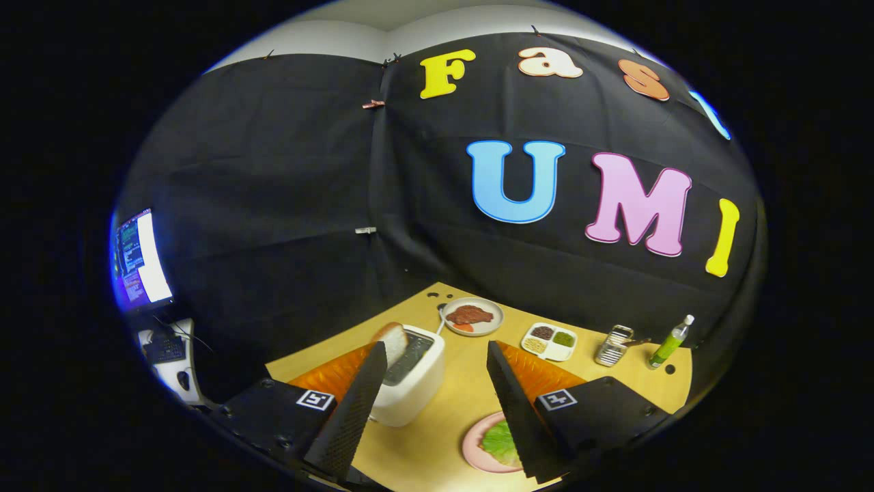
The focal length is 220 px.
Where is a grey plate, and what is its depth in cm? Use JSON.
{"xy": [494, 326], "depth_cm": 66.1}
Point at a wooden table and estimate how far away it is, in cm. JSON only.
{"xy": [458, 391], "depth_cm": 42.3}
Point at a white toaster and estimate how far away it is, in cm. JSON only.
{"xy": [410, 388], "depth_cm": 27.2}
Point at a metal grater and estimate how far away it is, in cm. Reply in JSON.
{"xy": [612, 344], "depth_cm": 42.1}
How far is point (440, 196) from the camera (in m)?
0.842
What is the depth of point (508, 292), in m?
0.800
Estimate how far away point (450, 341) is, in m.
0.605
